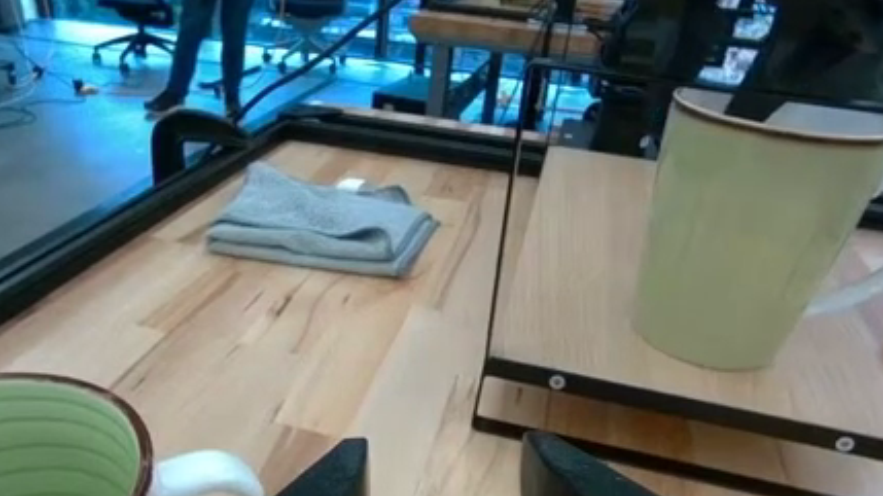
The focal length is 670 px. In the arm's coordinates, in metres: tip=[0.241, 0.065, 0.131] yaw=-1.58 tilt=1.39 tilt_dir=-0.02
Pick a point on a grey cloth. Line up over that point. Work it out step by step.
Grey cloth: at (303, 225)
Going straight down, the gripper lands: below the picture
Offset right in the picture ≈ -0.065 m
Offset up in the picture ≈ 0.405 m
Picture right, in the arm's axes = (cos(yaw), sin(yaw)) = (cos(-1.58), sin(-1.58)) = (-0.009, -1.000)
Picture up, in the arm's axes = (-sin(yaw), cos(yaw)) = (1.000, -0.009)
Move = offset right · picture right + offset up · picture up = -0.065 · (-0.009, -1.000) + 0.405 · (1.000, -0.009) = (0.406, 0.061) m
Goal = tip + move = (0.241, 0.065) + (0.406, 0.061) = (0.647, 0.126) m
Distance to move = √(0.406² + 0.061²) = 0.411 m
Lined up before the move (within 0.02 m)? 0.411 ≥ 0.02, so no
